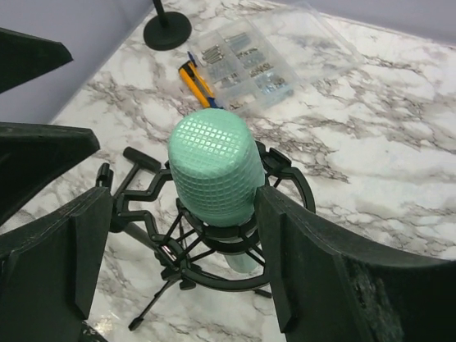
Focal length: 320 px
Depth from the camera, the stand near (x=172, y=249) as reference: is the microphone closer or farther?

Closer

Would a rightward motion of the gripper carry it away from the microphone? (yes/no)

No

Is the microphone down or up from the stand near (x=172, y=249) as it appears in the image?

Up

